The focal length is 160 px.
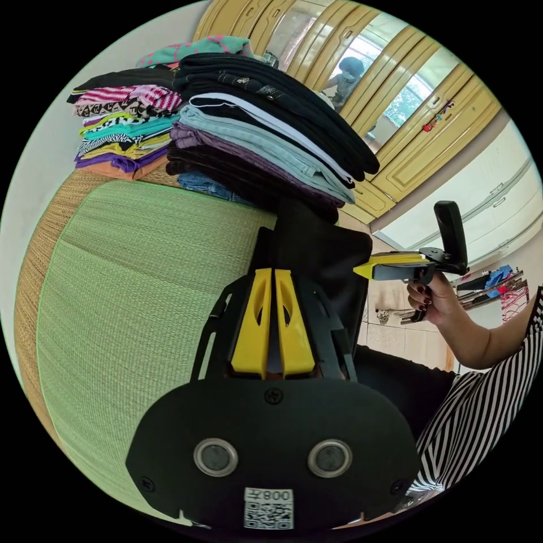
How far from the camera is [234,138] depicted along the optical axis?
0.688 ft

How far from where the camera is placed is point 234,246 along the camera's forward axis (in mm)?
297

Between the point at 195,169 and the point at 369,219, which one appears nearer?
the point at 195,169

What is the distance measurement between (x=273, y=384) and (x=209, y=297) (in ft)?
0.765

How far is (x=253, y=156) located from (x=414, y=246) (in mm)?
1907

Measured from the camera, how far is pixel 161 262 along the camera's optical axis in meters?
0.241

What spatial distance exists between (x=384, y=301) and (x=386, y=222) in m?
0.732

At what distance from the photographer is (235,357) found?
6.5cm

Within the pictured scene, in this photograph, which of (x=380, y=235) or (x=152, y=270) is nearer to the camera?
(x=152, y=270)

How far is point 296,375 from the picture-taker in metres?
0.062

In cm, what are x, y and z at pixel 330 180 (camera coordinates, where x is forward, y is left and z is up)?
(27.3, -11.0, 19.2)

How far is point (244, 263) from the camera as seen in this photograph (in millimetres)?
293

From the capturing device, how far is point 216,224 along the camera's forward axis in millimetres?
297

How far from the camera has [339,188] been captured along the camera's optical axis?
0.282m

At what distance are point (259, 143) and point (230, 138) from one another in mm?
53

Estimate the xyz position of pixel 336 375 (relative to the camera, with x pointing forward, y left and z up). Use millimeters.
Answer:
(58, -26, -43)

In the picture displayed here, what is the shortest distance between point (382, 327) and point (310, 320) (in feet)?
4.473

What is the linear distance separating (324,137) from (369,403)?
324 millimetres

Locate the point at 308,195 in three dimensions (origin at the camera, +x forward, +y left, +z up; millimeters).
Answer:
(294, -67, 165)

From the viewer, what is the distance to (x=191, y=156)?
0.720 feet
